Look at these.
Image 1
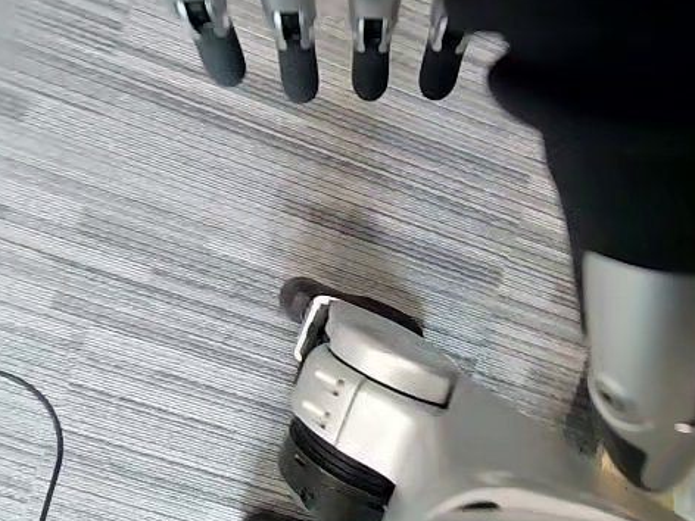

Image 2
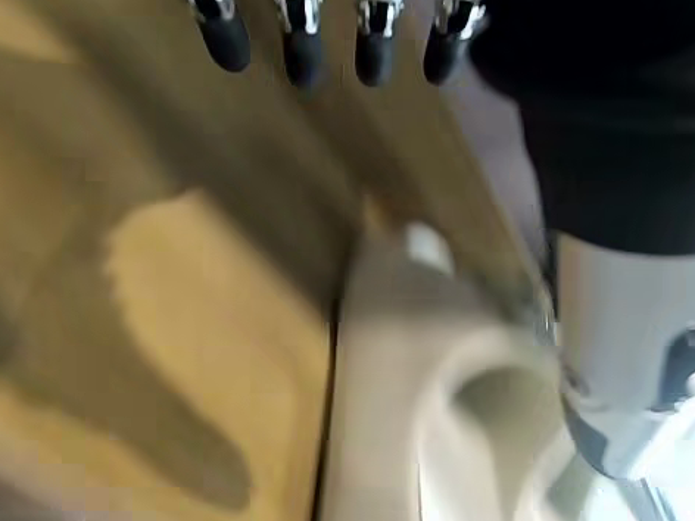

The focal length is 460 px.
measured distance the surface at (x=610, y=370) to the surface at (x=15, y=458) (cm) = 14
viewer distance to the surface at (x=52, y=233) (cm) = 14
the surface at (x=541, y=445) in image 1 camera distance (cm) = 17
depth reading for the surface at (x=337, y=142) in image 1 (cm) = 60
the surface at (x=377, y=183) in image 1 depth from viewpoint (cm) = 61
